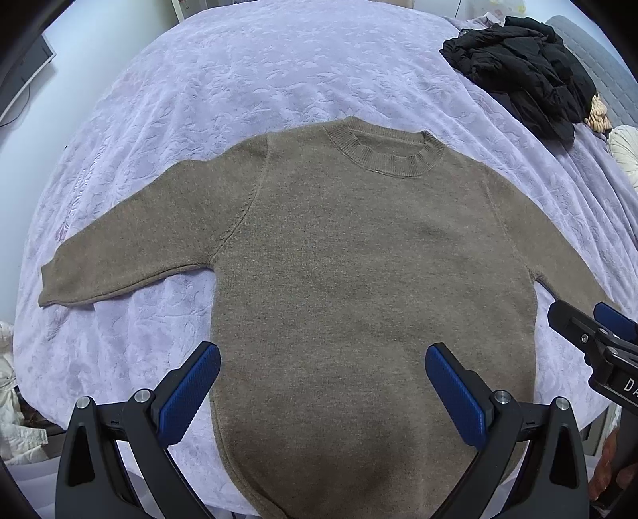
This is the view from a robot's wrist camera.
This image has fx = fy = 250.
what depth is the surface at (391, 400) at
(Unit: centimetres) 21.7 cm.
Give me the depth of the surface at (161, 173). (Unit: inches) 11.0 in.
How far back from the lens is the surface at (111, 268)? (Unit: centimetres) 24.7 cm.
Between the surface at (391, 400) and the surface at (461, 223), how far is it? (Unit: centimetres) 23.0 cm.
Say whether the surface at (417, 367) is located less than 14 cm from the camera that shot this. No.
